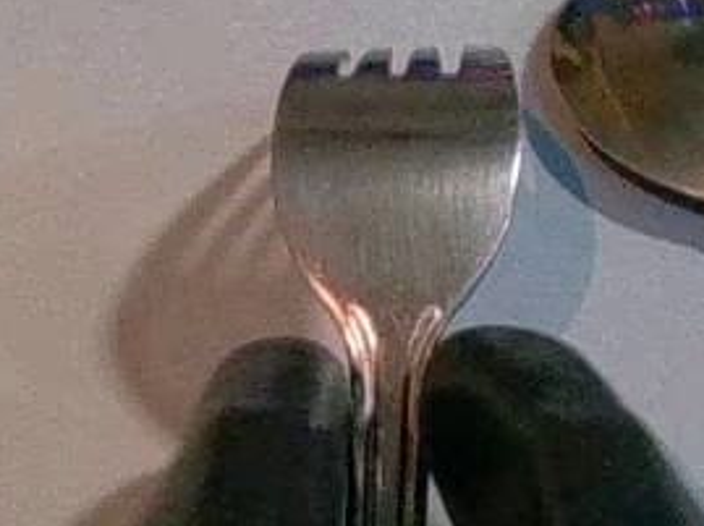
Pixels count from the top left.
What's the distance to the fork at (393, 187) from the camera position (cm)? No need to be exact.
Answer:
roughly 12 centimetres
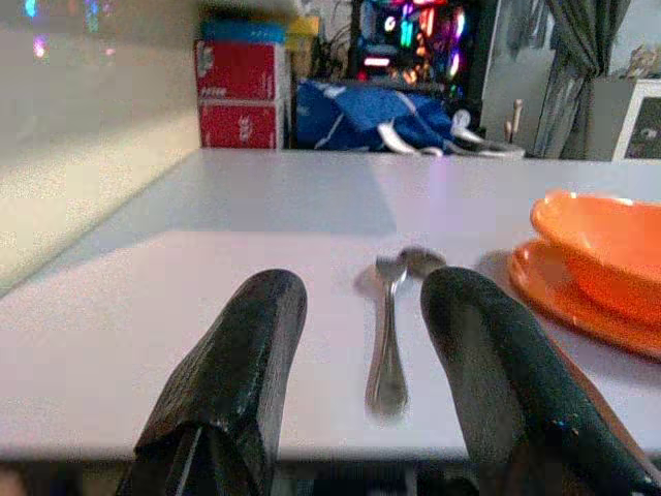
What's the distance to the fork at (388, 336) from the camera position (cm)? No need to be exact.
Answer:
roughly 28 centimetres
